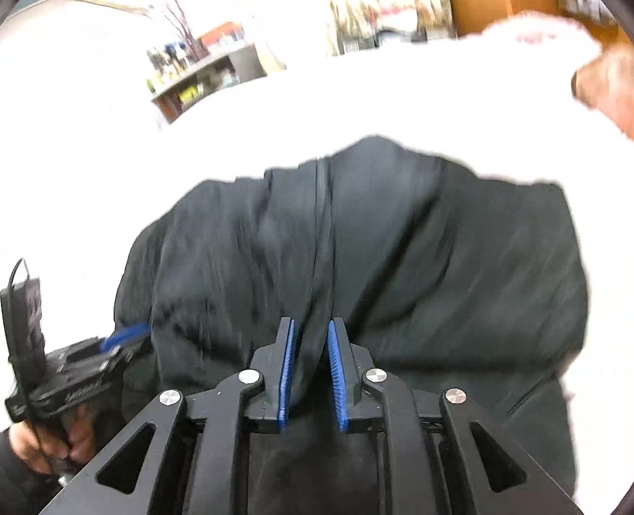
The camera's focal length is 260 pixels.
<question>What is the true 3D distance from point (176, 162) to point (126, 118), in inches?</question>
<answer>45.5</answer>
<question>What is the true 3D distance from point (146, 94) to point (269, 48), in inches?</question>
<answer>35.3</answer>
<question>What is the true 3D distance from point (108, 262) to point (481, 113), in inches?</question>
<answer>27.8</answer>
